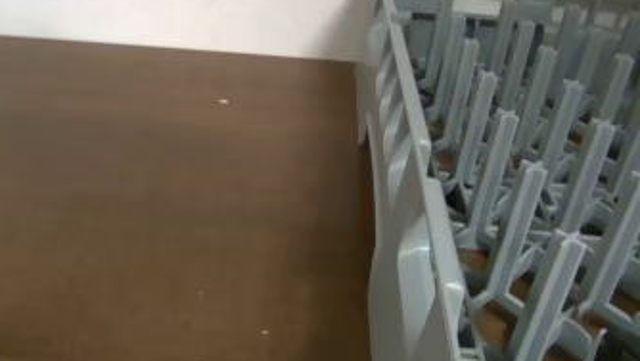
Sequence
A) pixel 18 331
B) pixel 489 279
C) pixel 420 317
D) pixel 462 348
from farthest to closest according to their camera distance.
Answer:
pixel 489 279
pixel 18 331
pixel 420 317
pixel 462 348

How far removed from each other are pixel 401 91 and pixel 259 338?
15.3 centimetres

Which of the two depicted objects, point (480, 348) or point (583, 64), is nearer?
point (480, 348)

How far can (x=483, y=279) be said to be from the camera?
370mm

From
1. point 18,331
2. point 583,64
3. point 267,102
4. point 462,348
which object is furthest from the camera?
point 583,64

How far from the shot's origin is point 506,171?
0.429 metres

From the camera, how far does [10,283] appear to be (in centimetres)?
33.4

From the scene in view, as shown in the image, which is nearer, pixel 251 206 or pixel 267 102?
pixel 251 206

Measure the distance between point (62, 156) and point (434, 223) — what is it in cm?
30.3

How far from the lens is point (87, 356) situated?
0.997ft

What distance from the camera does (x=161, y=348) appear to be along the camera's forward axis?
31.2 cm

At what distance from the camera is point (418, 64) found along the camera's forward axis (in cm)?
58.8

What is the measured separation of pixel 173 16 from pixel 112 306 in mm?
350

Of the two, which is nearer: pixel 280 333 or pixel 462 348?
pixel 462 348

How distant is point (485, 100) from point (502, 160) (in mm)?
64

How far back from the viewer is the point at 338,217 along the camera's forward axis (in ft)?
1.363

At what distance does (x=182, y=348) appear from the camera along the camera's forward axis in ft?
1.030

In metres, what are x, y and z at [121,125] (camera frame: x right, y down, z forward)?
(-0.157, -0.043, 0.480)

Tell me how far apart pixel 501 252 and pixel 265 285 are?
0.426 feet

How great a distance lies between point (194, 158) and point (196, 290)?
135 millimetres

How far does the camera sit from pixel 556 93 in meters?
0.593

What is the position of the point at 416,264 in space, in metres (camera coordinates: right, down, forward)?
(0.042, 0.036, 0.282)

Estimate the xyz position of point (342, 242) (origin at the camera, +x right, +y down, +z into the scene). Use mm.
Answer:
(13, 38, 395)
